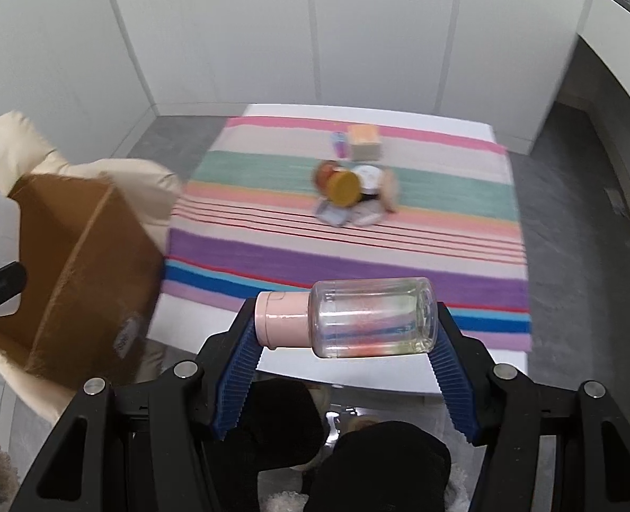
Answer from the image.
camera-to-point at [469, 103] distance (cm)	102.2
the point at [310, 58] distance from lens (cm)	104.2
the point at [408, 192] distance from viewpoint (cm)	52.8
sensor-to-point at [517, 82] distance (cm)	87.3
